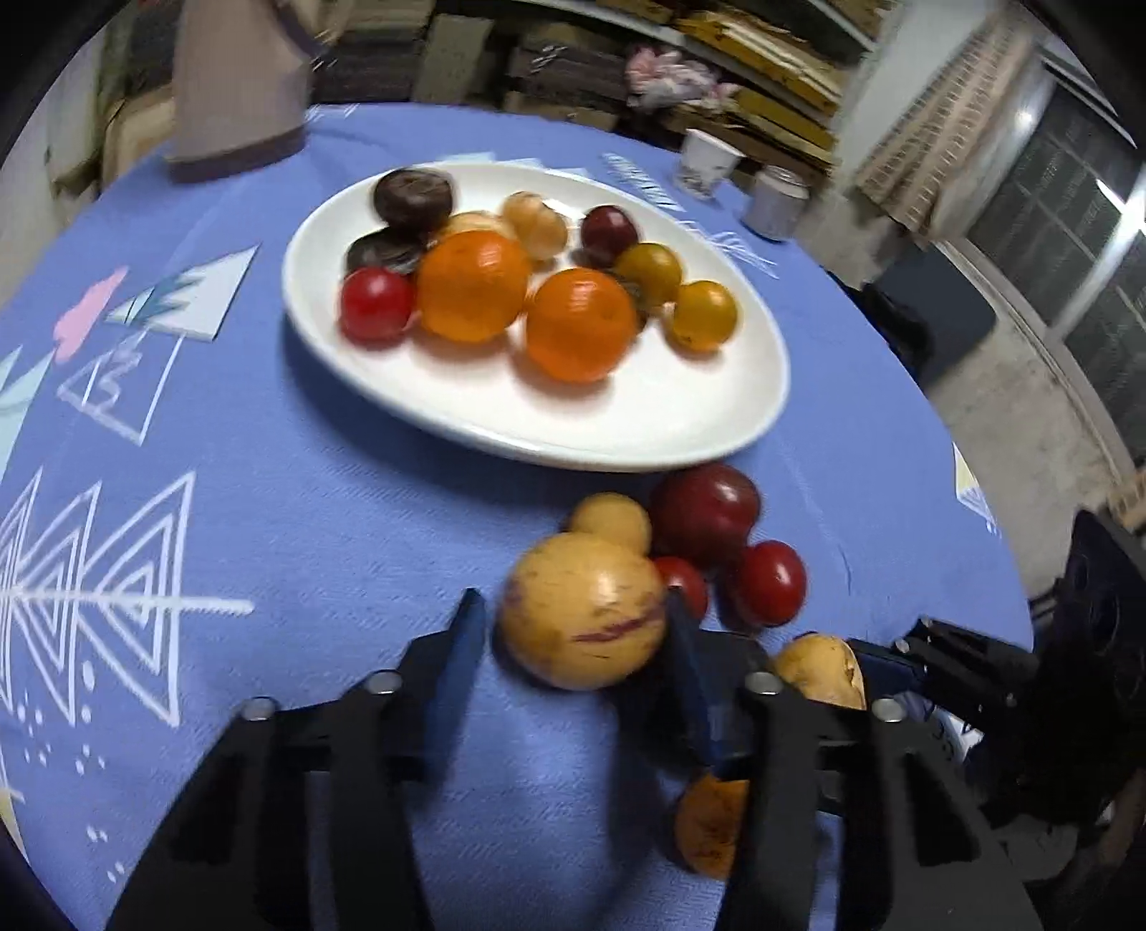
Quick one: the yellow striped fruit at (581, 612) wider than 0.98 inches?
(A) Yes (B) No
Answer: A
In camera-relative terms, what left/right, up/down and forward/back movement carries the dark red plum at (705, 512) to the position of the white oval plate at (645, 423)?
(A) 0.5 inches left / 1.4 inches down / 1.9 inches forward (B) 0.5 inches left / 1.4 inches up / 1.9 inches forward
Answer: B
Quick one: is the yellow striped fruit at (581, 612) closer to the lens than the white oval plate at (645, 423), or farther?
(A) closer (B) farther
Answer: A
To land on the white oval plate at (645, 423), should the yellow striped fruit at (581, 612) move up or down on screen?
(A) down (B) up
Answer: B
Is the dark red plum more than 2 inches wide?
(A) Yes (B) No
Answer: B
